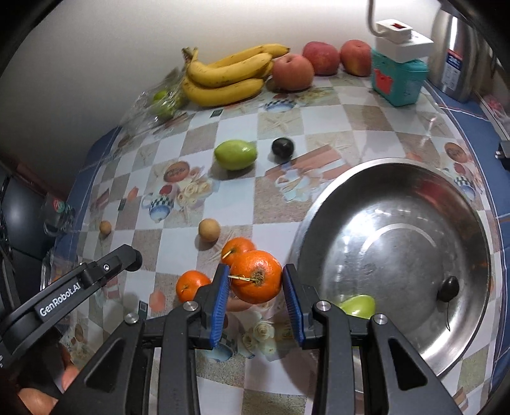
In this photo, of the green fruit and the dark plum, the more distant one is the dark plum.
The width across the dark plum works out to 27 mm.
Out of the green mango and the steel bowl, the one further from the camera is the green mango.
